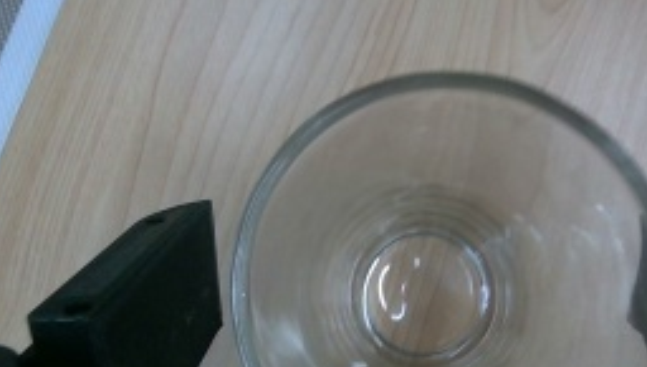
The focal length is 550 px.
Operator: In this picture, how far from the camera is the spot at pixel (398, 363)?
a: 11.6 centimeters b: 16.7 centimeters c: 24.1 centimeters d: 34.7 centimeters
Robot: b
Operator: What is the depth value of the spot at pixel (74, 310)?
a: 16.2 centimeters b: 7.0 centimeters c: 10.6 centimeters
Robot: b
Operator: Compare the depth of the spot at pixel (410, 342) and the spot at pixel (183, 1); which is closer to the camera?
a: the spot at pixel (183, 1) b: the spot at pixel (410, 342)
Robot: b
Operator: Need depth of the spot at pixel (486, 11) from the camera.
a: 11.3 centimeters b: 34.0 centimeters c: 6.5 centimeters d: 19.6 centimeters
Robot: d
Operator: Estimate depth: the spot at pixel (163, 193).
a: 40.7 centimeters b: 9.7 centimeters c: 19.8 centimeters
Robot: c
Operator: depth of the spot at pixel (271, 145)
a: 19.6 centimeters b: 32.7 centimeters
Robot: a
Operator: So how far is the spot at pixel (410, 342) from the spot at pixel (183, 1)?
a: 7.9 centimeters b: 14.7 centimeters
Robot: b
